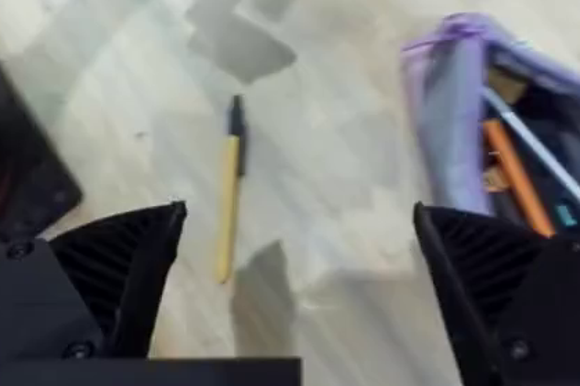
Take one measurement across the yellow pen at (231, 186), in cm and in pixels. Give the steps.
Actual size ~ 15.0 cm
Opposite edges: (225, 283), (238, 95)
Size in the image = sqrt((238 - 225)**2 + (283 - 95)**2) = 188 px
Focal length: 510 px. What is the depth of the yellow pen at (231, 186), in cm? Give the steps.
Depth = focal length * actual size / size in the image = 510 * 15.0 / 188 = 40.7 cm
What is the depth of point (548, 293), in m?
0.11
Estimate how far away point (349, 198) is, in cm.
39.1
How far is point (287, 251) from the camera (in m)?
0.39
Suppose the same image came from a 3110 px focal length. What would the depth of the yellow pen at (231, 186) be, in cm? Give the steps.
Depth = focal length * actual size / size in the image = 3110 * 15.0 / 188 = 248.1 cm
